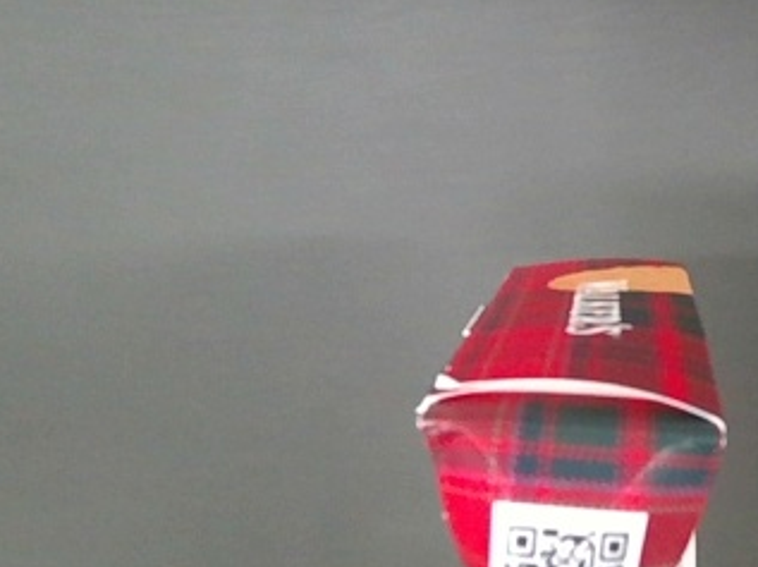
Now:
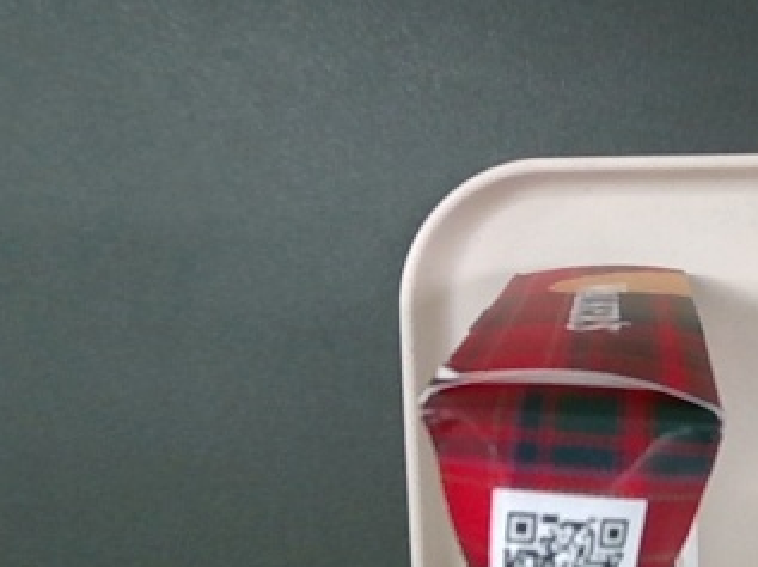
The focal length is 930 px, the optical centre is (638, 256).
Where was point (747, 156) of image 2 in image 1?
out of view
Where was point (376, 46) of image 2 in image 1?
out of view
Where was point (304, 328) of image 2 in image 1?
out of view
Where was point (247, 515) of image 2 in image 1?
out of view
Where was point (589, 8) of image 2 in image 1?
out of view
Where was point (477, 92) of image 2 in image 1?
out of view
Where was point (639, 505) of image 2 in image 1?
moved
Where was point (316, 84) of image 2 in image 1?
out of view
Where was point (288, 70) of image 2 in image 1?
out of view
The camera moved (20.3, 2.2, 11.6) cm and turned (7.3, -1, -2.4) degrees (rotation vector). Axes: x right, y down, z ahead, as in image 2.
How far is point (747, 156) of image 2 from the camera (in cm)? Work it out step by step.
In image 1: out of view, so can't triangulate
Depth: about 22.6 cm
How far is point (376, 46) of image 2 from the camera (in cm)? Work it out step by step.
In image 1: out of view, so can't triangulate
Depth: about 23.0 cm
